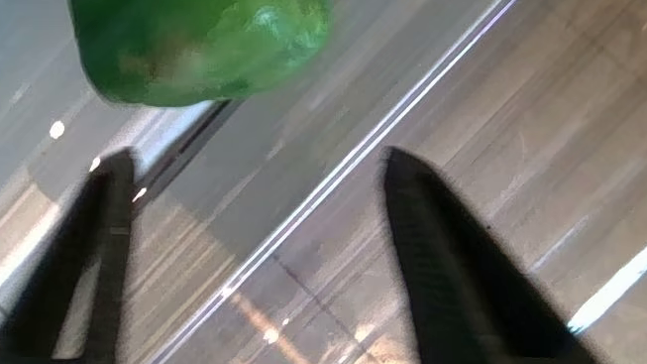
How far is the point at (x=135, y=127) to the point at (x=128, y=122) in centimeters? About 0.4 cm.
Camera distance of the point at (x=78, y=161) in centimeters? About 25.5 cm.
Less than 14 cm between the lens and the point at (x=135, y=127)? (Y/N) N.
